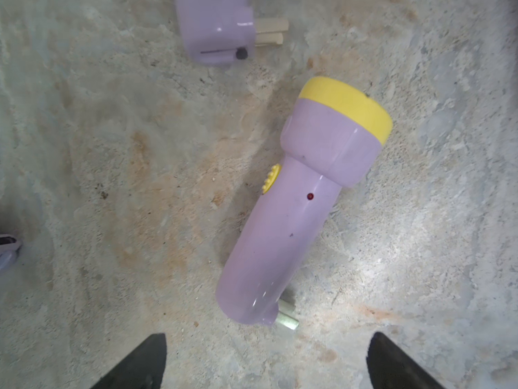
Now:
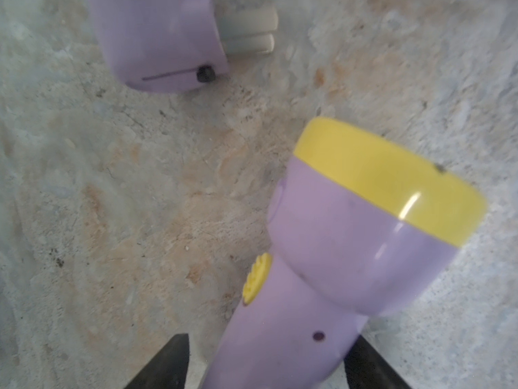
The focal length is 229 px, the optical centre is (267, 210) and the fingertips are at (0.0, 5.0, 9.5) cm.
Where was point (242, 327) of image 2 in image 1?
[264, 202]
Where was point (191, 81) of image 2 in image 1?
[231, 58]
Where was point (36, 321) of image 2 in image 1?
[75, 247]
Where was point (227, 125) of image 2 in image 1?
[248, 90]
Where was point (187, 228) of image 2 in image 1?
[215, 164]
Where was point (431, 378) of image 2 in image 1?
[375, 260]
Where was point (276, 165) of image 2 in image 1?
[280, 119]
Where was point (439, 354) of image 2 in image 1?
[380, 243]
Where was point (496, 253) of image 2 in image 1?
[410, 175]
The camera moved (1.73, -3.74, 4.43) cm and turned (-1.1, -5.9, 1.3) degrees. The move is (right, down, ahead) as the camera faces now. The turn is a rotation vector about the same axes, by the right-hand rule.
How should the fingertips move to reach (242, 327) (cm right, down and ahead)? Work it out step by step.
Match in image 1: (264, 202)
Lens distortion: small
Without the rotation = (264, 202) rotated by (1.1, 5.9, -1.3) degrees = (287, 197)
Parallax in y = 197 − 327 = -130 px
Pixels from centre = 197 − 210 = -13 px
Depth = (focal length × move down − pixels from centre × move ahead) ÷ parallax = (229 × (-3.74) − (-13) × 4.43) ÷ (-130) = (-856.46 − (-57.59)) ÷ (-130) = -798.87 ÷ (-130) = 6.1 cm
Right of the camera ≈ -0.7 cm
Down from the camera ≈ 2.9 cm
Offset = (right, down, depth) − fingertips = (-0.7, 2.9, 6.1) − (0.0, 5.0, 9.5) = (-0.7, -2.1, -3.4) cm
Between the fingers? no
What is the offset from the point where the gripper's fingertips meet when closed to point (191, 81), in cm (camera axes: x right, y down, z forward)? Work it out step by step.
Match in image 1: (231, 58)
Lens distortion: small
Without the rotation = (231, 58) rotated by (1.1, 5.9, -1.3) degrees = (251, 54)
Parallax in x = 251 − 191 = 60 px
Pixels from centre = 251 − 267 = -16 px
Depth = (focal length × move right − pixels from centre × move ahead) ÷ parallax = (229 × 1.73 − (-16) × 4.43) ÷ 60 = (396.17 − (-70.88)) ÷ 60 = 467.05 ÷ 60 = 7.8 cm
Right of the camera ≈ -2.6 cm
Down from the camera ≈ -4.1 cm
Offset = (right, down, depth) − fingertips = (-2.6, -4.1, 7.8) − (0.0, 5.0, 9.5) = (-2.6, -9.1, -1.7) cm
Between the fingers? no
